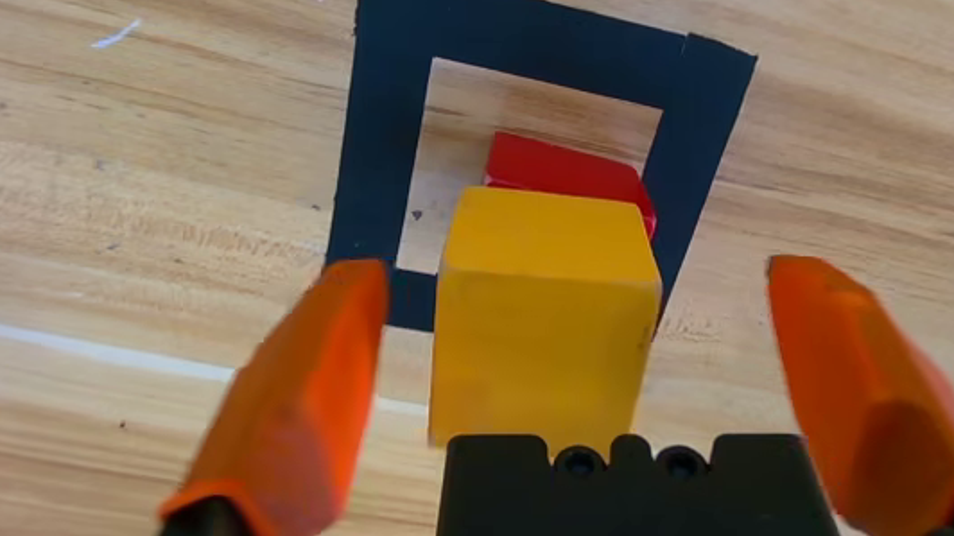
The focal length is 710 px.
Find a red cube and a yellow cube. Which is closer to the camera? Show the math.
Red cube: pixel (569, 176), depth ≈ 17.7 cm
Yellow cube: pixel (542, 318), depth ≈ 12.1 cm
Compare the depths: 12.1 < 17.7
Closer: yellow cube
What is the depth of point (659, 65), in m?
0.184
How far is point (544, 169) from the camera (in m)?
0.177
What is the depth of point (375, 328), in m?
0.126
